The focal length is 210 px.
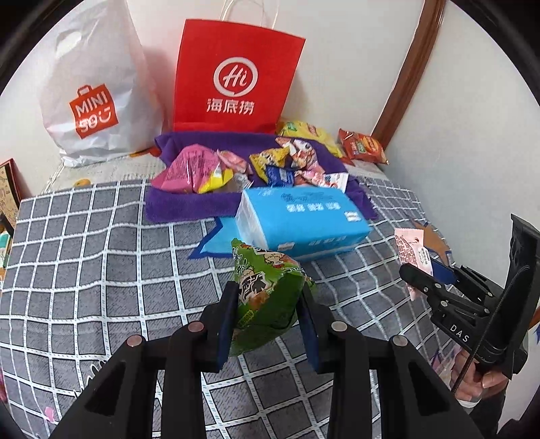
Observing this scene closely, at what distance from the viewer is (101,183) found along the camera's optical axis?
0.241m

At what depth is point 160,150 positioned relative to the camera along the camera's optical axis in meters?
0.350

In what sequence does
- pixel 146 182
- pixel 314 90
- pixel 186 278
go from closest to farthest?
pixel 186 278, pixel 146 182, pixel 314 90

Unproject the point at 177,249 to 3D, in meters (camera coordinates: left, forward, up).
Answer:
(0.103, 0.226, -0.017)

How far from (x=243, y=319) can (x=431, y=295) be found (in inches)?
6.60

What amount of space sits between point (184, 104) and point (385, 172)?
2.370 feet

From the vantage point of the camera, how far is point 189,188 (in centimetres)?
23.8

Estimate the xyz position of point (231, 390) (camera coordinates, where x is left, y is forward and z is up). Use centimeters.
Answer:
(3.0, 14.2, -13.5)

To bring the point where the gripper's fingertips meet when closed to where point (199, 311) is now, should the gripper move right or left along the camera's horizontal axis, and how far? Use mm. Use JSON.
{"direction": "left", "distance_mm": 65}

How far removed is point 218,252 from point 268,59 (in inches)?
14.15

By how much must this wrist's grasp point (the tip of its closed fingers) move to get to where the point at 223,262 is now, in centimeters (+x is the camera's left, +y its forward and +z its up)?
(4.8, 9.9, 0.4)

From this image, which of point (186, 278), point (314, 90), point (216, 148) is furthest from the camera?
point (314, 90)

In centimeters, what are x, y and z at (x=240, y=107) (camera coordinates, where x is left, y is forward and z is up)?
(5.3, 36.2, 25.6)

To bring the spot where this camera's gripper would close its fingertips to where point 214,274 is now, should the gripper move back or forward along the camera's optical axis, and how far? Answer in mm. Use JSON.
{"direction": "forward", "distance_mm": 86}

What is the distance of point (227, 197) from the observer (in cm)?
25.3

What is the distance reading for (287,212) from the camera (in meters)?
0.224

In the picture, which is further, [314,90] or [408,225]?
[314,90]

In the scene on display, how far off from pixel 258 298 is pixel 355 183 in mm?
343

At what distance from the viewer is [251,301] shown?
101mm

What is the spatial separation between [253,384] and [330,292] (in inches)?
5.49

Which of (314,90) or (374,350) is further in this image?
(314,90)

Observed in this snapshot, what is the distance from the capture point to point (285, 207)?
228 millimetres

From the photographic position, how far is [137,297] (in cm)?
17.6

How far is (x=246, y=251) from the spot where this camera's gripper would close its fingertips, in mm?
27

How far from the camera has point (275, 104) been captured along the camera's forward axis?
0.372 m

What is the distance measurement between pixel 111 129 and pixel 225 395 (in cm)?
42.1

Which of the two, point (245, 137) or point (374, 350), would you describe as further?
point (245, 137)
